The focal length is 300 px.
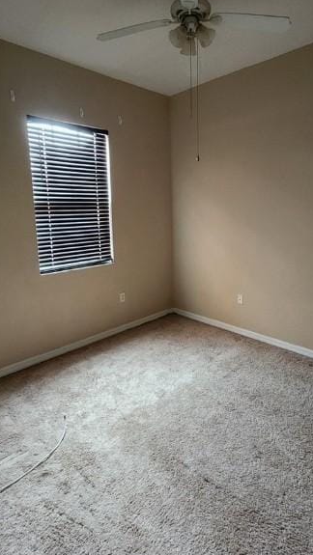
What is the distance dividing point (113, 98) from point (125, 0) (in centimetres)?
124

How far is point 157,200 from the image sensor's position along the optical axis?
3654 millimetres

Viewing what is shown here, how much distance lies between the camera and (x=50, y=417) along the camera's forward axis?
217 centimetres

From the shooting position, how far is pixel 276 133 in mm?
2668

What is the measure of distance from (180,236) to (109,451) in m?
2.52

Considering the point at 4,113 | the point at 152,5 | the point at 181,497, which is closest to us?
the point at 181,497

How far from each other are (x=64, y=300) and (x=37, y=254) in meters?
0.53

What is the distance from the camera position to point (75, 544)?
1379 millimetres

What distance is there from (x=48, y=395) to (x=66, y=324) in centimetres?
79

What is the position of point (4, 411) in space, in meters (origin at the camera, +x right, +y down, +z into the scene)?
(-1.05, 0.92, 2.25)

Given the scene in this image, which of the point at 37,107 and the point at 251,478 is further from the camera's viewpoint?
the point at 37,107

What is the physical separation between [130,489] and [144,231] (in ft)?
8.35

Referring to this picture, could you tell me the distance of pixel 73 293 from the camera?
3092mm

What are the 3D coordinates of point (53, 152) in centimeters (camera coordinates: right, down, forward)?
(-94, -116, 275)

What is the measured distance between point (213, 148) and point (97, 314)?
2183 millimetres

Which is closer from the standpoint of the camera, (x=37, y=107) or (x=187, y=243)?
(x=37, y=107)

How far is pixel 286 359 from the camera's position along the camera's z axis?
2782 mm

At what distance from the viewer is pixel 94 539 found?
55.0 inches

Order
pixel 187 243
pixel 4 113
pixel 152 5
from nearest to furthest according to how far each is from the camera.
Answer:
1. pixel 152 5
2. pixel 4 113
3. pixel 187 243

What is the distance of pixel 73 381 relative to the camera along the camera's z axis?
8.50 ft

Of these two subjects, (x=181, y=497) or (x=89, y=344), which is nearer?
(x=181, y=497)

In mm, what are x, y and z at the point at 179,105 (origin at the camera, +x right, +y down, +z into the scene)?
(271, -2045, 3440)

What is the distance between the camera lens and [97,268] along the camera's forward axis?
3.23 metres
